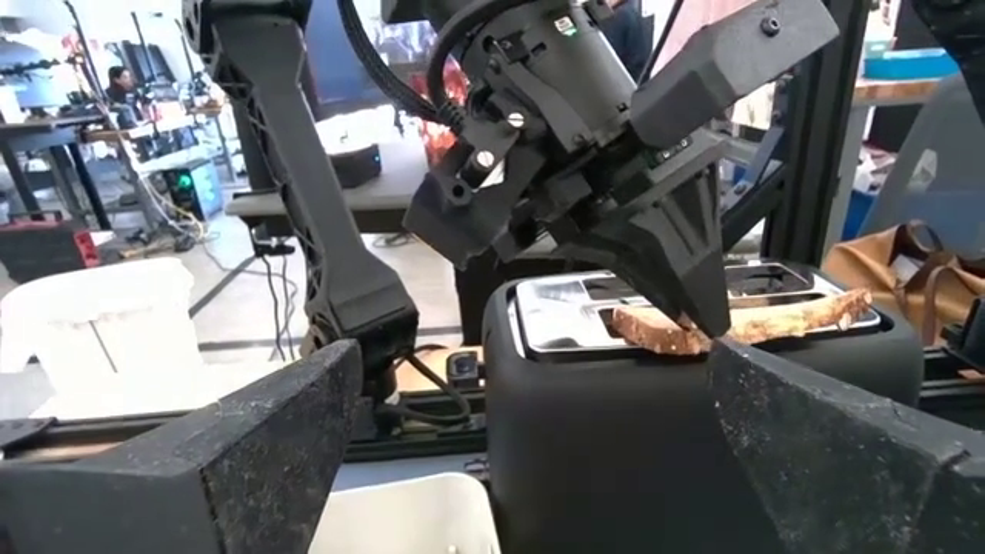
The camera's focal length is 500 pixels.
**Question:** Where's the toast slice at (x=771, y=319) relative to the claw, left or right?
**Answer:** right

**Question:** Looking at this photo, what's the depth of the toast slice at (x=771, y=319)?
**Answer:** ~24.5 cm

